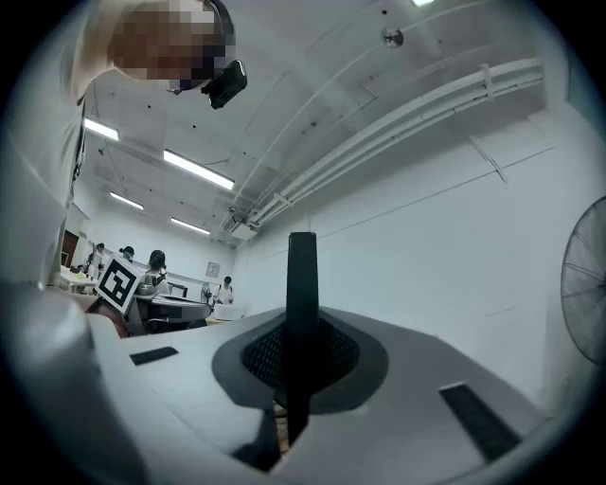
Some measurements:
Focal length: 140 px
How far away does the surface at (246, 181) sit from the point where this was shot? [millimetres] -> 2321mm
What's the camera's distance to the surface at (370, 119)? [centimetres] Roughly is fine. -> 179cm
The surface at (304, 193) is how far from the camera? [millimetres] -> 2193mm
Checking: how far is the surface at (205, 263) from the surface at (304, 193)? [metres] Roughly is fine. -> 5.35m
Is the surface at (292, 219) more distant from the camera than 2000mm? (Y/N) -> Y
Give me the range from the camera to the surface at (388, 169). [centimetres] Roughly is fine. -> 156cm
